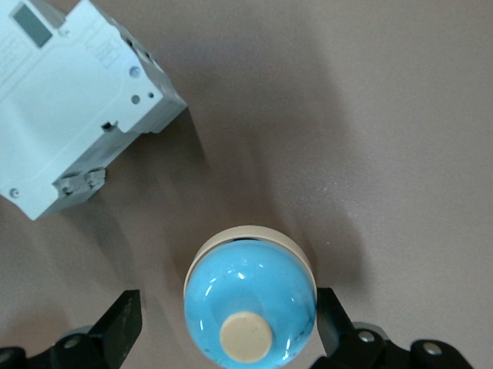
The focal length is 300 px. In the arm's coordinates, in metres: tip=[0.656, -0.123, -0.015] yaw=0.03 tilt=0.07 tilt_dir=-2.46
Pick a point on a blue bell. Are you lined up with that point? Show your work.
Blue bell: pixel (250, 304)
Where the gripper would land: (228, 294)
Error right in the image: about 0.014 m
Error up in the image: about 0.024 m, ignoring height (the point only appears below the landing spot because of the viewpoint)
Image right, in the arm's axes = (cos(yaw), sin(yaw)) = (cos(0.03), sin(0.03)) = (1.000, 0.030)
Image up, in the arm's axes = (-sin(yaw), cos(yaw)) = (-0.030, 1.000)
Move = error right * image right + error up * image up = 0.014 * (1.000, 0.030) + 0.024 * (-0.030, 1.000) = (0.013, 0.024) m
Goal = tip + move = (0.656, -0.123) + (0.013, 0.024) = (0.669, -0.099) m
Length of the move = sqrt(0.013^2 + 0.024^2) = 0.027 m
Lined up (within 0.02 m)? 0.027 >= 0.02, so no
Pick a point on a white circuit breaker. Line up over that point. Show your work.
White circuit breaker: pixel (78, 100)
Where the gripper would land: (228, 294)
Error right in the image: about -0.048 m
Error up in the image: about 0.099 m
Image right, in the arm's axes = (cos(yaw), sin(yaw)) = (cos(0.03), sin(0.03)) = (1.000, 0.030)
Image up, in the arm's axes = (-sin(yaw), cos(yaw)) = (-0.030, 1.000)
Move = error right * image right + error up * image up = -0.048 * (1.000, 0.030) + 0.099 * (-0.030, 1.000) = (-0.051, 0.098) m
Goal = tip + move = (0.656, -0.123) + (-0.051, 0.098) = (0.605, -0.025) m
Length of the move = sqrt((-0.051)^2 + 0.098^2) = 0.110 m
Lined up before moving (within 0.02 m)? 0.110 >= 0.02, so no
